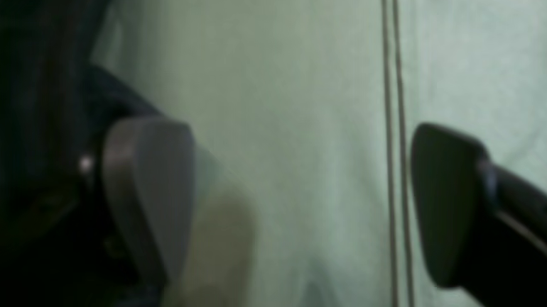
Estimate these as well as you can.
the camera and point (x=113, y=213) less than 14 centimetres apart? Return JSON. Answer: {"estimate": true}
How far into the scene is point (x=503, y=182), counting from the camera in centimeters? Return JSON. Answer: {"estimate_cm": 7}
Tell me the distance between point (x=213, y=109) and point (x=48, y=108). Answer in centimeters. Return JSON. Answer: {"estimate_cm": 7}
